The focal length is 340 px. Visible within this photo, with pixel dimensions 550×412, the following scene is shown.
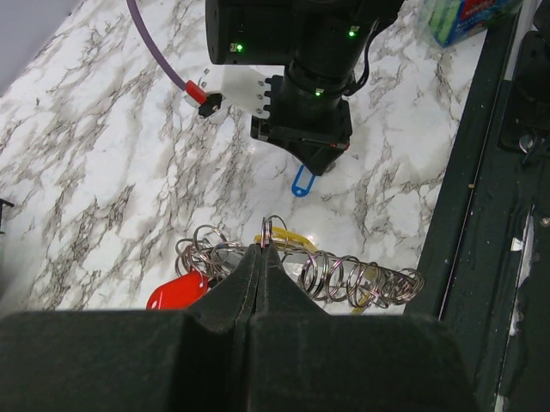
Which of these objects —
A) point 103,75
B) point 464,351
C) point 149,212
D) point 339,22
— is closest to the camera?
point 339,22

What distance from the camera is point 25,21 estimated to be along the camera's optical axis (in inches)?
22.65

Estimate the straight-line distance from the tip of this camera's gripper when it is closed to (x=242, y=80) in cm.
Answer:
22.0

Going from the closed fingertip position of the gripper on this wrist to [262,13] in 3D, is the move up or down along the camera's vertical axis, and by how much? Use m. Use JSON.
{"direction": "up", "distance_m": 0.149}

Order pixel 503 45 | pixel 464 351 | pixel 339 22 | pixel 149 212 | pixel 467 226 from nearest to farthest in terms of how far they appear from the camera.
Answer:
pixel 339 22
pixel 464 351
pixel 467 226
pixel 149 212
pixel 503 45

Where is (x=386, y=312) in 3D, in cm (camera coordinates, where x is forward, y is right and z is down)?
(35.8, 11.6, 11.0)

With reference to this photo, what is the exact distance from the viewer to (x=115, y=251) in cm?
42.7

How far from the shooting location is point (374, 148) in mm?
435

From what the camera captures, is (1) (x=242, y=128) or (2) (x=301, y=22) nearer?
(2) (x=301, y=22)

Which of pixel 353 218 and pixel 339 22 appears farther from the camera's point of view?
pixel 353 218

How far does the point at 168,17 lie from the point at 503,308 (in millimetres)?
659

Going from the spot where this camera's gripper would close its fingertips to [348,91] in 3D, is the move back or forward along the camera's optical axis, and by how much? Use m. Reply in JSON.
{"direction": "forward", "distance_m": 0.159}

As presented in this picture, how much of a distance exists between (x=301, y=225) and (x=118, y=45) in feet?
1.516

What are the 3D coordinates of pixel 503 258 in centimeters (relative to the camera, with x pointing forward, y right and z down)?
(36.4, 24.6, 5.3)

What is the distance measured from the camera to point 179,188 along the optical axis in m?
0.450

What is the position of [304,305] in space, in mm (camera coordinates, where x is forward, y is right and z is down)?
(83, 7, 24)

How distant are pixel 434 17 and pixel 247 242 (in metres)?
0.408

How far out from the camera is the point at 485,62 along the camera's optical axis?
0.465m

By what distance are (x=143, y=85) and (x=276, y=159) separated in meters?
0.262

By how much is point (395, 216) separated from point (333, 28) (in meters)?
0.234

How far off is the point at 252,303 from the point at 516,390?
359 millimetres

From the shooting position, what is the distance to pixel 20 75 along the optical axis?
579 mm

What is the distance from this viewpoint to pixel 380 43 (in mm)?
502

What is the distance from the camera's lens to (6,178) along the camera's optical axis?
49.5cm

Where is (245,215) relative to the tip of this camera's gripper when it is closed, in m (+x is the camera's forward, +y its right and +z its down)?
(0.273, -0.034, -0.011)

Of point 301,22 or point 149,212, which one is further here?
point 149,212

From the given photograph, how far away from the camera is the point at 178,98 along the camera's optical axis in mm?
512
